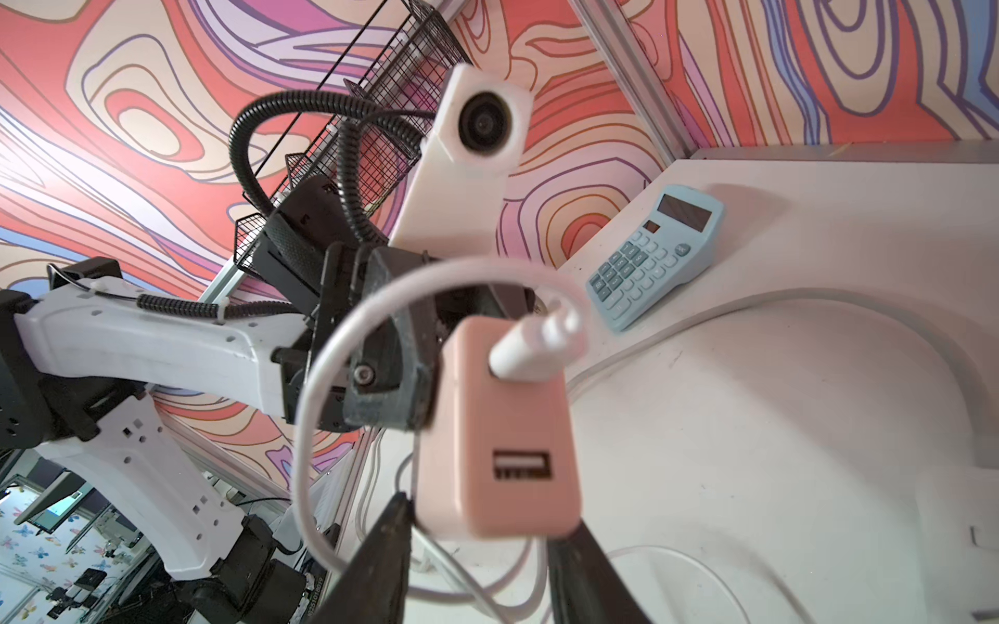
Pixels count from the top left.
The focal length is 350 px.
[INFO] jaw alignment to the pink charger @ (x=494, y=464) (inches; count right and up as positive): (0.1, 1.2)
[INFO] the pink charger @ (x=494, y=464) depth (inches): 2.8
[INFO] lateral correction for the blue calculator @ (x=667, y=252): right
[INFO] forward gap from the gripper tips along the gripper's pointing direction to the blue calculator @ (x=667, y=252) (inches): 11.1
